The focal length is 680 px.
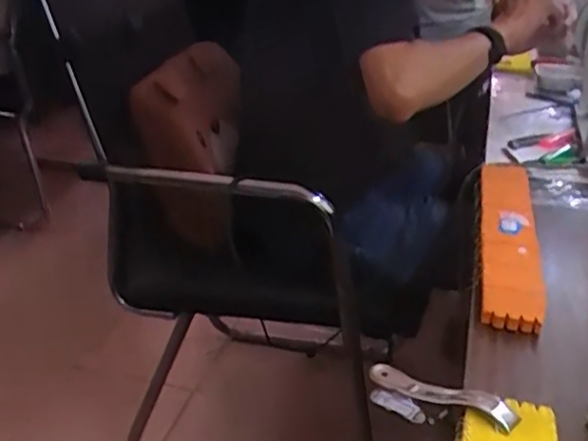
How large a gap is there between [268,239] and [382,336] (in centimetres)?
23.7

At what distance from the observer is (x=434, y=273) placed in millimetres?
1027

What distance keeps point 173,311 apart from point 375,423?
424 millimetres

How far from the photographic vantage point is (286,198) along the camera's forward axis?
956 mm

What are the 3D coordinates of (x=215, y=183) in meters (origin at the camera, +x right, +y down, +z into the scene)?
(-0.114, -0.053, 0.979)

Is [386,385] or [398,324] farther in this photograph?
[398,324]

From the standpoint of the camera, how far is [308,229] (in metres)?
1.043

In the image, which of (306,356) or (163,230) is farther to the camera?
(306,356)

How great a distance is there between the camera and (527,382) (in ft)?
1.702

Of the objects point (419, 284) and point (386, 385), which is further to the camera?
point (419, 284)

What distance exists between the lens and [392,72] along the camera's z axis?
0.769 meters

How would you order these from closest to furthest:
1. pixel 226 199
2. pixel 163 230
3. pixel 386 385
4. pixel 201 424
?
pixel 386 385
pixel 226 199
pixel 163 230
pixel 201 424

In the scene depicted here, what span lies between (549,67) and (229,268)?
2.100ft

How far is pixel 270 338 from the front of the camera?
168.5 cm

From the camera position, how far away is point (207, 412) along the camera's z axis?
1548 mm

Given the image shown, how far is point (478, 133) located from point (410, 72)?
221 millimetres

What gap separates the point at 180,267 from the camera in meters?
1.251

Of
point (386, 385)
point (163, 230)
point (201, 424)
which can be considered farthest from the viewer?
point (201, 424)

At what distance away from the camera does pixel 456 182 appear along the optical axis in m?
0.964

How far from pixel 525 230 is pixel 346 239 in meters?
0.324

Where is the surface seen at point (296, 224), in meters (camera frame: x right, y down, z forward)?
(0.004, 0.007, 1.034)

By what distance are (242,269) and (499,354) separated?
707mm

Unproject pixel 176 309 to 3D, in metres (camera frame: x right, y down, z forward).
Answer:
(-0.192, 0.145, 1.103)
